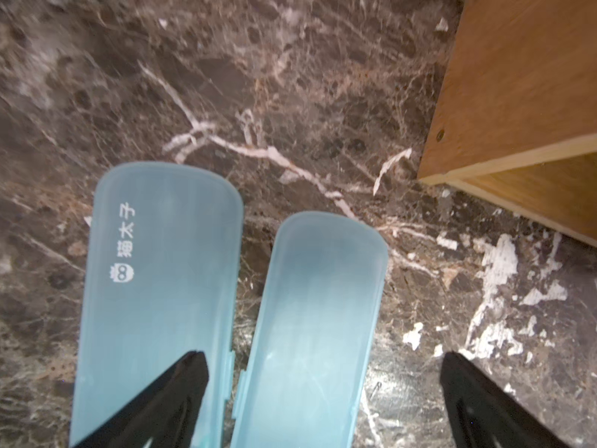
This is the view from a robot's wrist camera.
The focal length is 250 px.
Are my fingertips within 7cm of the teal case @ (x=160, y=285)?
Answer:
no
